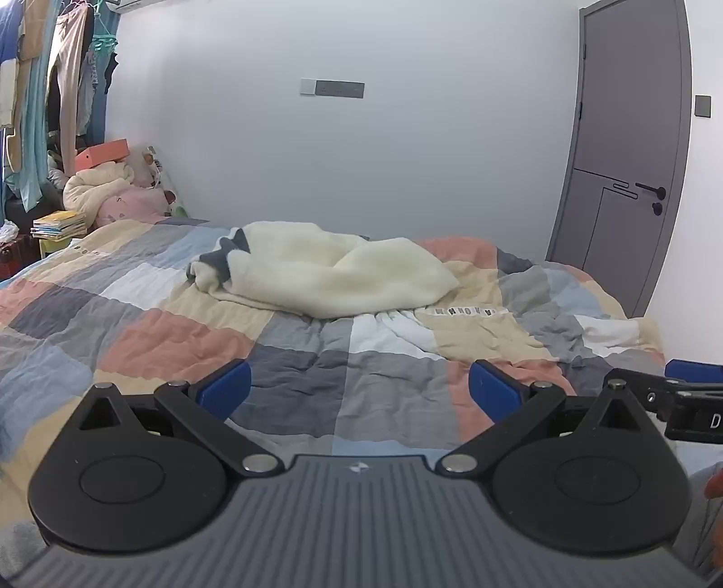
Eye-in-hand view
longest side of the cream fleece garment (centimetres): 50.9
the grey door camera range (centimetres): 111.6
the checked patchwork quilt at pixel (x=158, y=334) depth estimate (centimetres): 47.2
